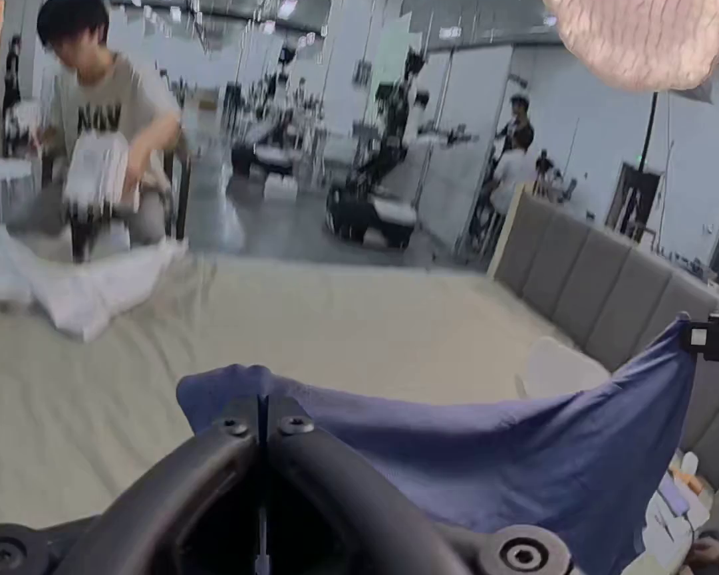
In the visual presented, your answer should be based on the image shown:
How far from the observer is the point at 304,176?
13.511 feet

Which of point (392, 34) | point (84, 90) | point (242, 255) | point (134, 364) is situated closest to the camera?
point (134, 364)

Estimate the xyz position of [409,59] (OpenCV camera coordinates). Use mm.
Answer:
(471, -1713, 2562)

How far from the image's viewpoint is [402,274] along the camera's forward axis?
1.263 meters

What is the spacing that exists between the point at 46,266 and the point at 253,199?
276.5cm

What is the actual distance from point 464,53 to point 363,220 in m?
1.928

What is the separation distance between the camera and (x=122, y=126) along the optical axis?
91.8 centimetres

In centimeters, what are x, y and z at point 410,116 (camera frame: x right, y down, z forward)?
(41.8, -121.1, 256.0)

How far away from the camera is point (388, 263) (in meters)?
2.735

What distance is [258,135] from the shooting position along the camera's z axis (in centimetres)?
387.5

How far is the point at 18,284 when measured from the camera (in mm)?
556

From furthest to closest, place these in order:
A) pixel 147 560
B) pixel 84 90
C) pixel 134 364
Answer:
pixel 84 90
pixel 134 364
pixel 147 560

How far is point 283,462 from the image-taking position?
8.2 cm

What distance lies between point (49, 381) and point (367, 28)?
6382mm

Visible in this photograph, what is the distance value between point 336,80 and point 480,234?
3.495 meters

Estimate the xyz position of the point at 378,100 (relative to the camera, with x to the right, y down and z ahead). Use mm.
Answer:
(205, -1465, 2776)

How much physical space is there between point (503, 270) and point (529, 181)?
2426 mm

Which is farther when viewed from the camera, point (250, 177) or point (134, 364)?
point (250, 177)

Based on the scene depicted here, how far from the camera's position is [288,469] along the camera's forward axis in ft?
0.264

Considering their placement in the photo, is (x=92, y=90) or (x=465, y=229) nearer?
(x=92, y=90)

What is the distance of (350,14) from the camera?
4.974 metres
